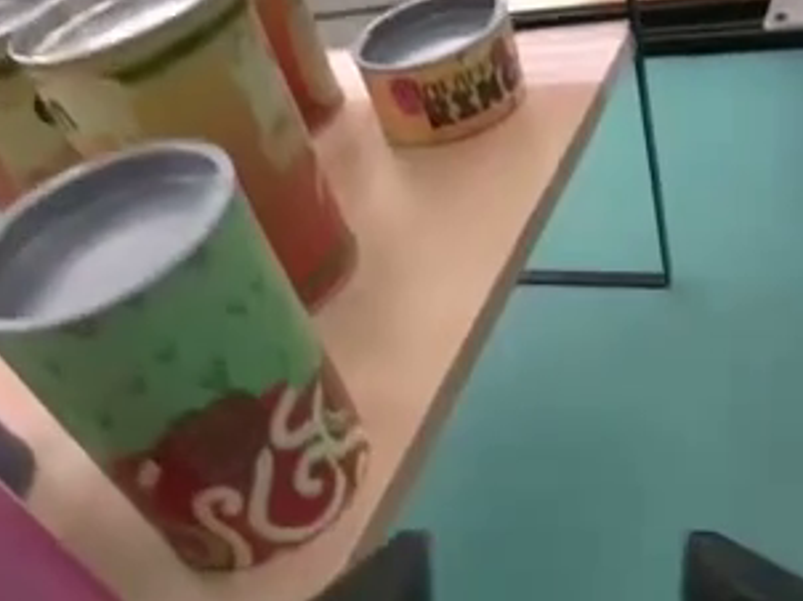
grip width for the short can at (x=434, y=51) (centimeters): 5.7
